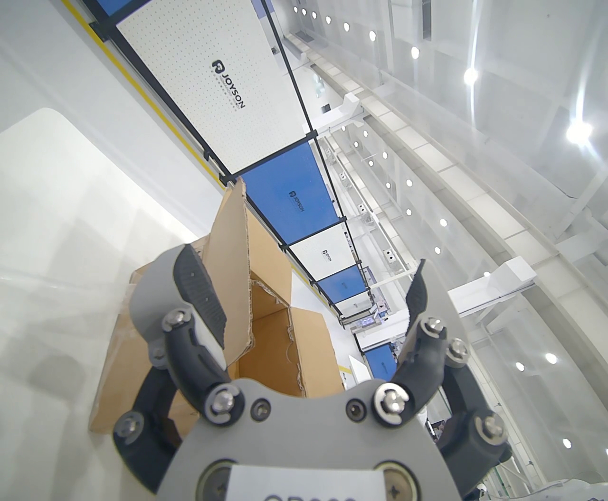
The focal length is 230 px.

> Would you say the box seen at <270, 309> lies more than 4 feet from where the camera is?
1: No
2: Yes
1
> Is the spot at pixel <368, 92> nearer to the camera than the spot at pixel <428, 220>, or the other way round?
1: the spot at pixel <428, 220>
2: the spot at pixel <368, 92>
1
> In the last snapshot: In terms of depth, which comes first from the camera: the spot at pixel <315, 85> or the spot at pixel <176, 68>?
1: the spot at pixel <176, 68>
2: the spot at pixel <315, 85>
1
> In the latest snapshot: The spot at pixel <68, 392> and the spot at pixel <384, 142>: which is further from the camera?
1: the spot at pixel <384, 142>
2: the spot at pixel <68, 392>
1
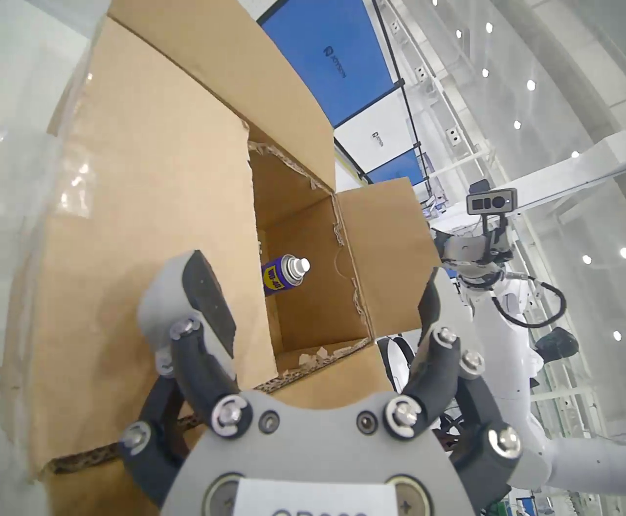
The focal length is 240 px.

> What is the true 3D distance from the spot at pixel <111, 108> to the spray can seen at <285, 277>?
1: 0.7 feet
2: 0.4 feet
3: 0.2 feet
1
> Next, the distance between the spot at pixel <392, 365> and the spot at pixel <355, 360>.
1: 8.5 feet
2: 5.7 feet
2
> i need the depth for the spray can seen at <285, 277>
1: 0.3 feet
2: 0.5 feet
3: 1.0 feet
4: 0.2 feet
3
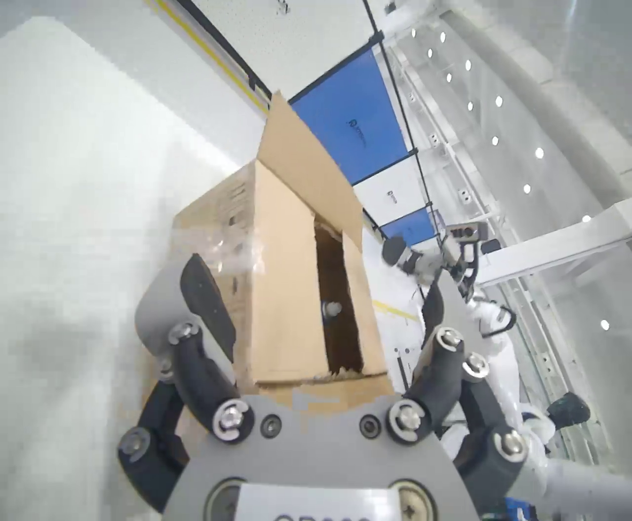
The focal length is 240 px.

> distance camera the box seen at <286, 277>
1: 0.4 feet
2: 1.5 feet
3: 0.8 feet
3
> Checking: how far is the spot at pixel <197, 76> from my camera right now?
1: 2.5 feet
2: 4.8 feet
2
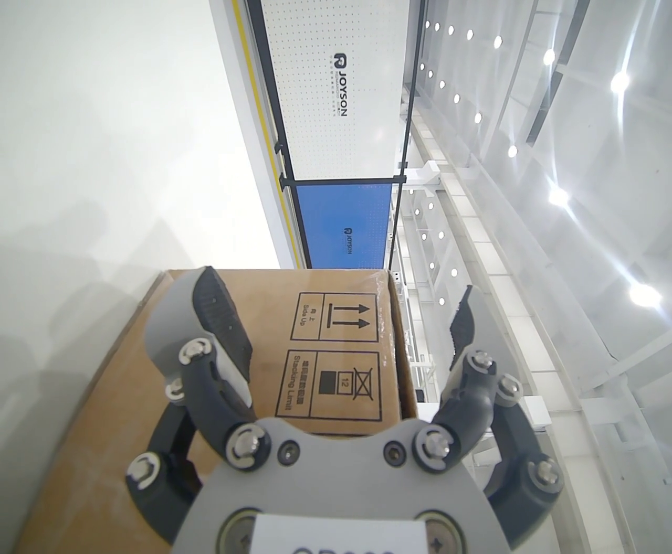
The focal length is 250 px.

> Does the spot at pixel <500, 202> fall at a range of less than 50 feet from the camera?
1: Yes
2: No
1
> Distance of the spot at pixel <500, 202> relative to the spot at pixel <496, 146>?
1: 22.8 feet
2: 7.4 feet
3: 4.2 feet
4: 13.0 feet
2
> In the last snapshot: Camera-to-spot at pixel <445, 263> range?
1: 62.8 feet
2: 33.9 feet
2
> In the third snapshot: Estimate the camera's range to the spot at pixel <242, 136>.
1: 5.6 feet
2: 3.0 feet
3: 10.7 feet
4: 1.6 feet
1
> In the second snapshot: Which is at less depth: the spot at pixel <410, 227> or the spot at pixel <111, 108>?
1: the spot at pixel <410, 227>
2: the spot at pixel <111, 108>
2
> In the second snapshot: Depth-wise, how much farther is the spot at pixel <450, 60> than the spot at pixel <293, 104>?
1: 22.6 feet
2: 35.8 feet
1
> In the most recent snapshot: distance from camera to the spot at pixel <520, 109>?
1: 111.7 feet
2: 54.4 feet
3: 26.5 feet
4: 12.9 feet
3
